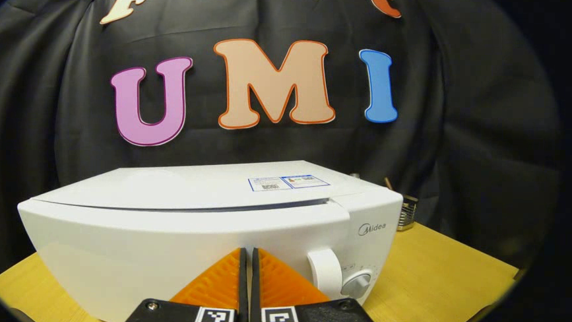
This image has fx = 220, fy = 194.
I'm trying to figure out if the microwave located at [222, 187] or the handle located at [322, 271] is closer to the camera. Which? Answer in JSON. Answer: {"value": "handle"}
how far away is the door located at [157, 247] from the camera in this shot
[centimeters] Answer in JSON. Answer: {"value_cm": 11.6}
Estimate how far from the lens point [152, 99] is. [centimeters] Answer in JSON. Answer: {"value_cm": 51.8}
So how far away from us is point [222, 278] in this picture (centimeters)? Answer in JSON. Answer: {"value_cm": 9.4}
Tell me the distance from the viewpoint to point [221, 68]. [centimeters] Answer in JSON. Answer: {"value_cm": 53.3}
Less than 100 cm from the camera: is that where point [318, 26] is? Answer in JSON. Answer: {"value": true}
